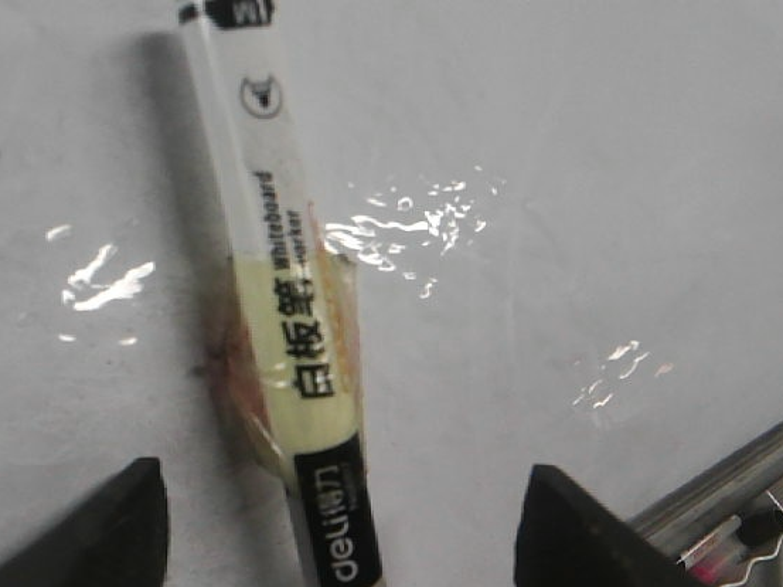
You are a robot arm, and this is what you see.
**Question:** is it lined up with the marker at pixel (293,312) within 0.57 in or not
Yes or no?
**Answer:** no

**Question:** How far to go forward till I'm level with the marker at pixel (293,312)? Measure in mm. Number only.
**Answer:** 6

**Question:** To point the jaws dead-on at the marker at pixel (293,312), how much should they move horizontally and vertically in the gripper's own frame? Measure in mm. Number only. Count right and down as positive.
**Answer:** [-8, -33]

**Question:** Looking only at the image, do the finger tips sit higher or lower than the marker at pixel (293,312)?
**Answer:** lower

